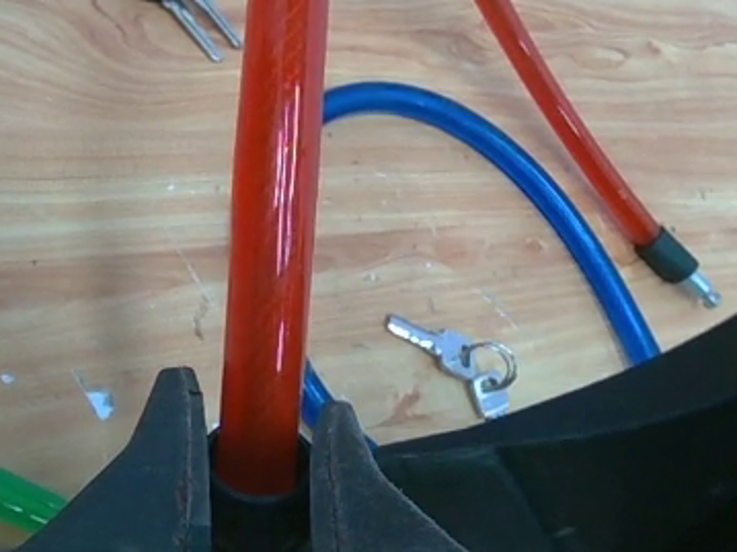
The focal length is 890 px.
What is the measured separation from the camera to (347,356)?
32.1 cm

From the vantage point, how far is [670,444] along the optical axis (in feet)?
0.550

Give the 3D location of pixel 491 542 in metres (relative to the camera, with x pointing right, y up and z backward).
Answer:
(0.026, -0.058, -0.196)

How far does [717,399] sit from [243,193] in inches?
3.63

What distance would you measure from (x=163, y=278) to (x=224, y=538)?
0.697 ft

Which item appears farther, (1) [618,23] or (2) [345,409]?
(1) [618,23]

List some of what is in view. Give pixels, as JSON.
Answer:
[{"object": "blue cable", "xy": [512, 173]}, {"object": "red cable lock", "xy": [280, 111]}]

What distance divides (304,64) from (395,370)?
8.59 inches

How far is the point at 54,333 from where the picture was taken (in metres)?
0.260

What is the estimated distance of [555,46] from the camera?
46.2 cm

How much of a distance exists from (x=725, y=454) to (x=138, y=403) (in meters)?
0.170

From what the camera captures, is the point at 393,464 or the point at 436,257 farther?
the point at 436,257

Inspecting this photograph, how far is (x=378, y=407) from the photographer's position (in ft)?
1.055

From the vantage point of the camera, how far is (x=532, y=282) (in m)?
0.391

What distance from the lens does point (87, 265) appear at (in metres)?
0.275

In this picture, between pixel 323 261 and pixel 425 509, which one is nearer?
pixel 425 509

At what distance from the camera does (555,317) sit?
392 mm

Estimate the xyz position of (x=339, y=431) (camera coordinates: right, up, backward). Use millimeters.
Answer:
(-4, -22, -123)
